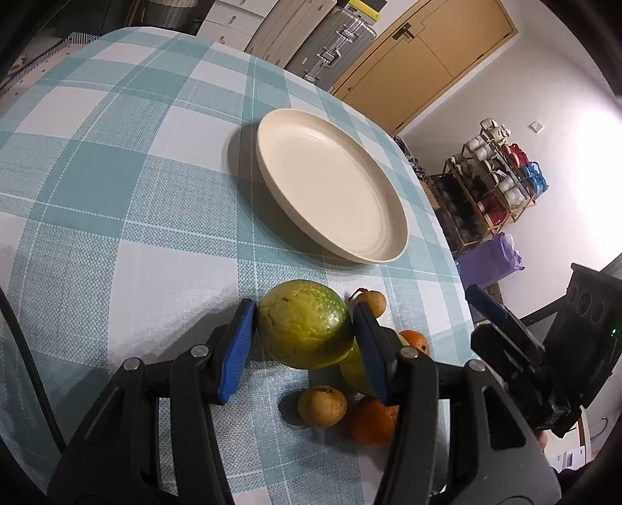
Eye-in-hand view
### Which is farther out, the checked table at pixel (116, 194) or pixel (248, 443)?
the checked table at pixel (116, 194)

### the depth at the green citrus at pixel (304, 324)?
about 0.103 meters

### please estimate depth for pixel (332, 381)
about 0.145 meters

### What is the distance between the camera and pixel (370, 316)?
about 0.107 meters

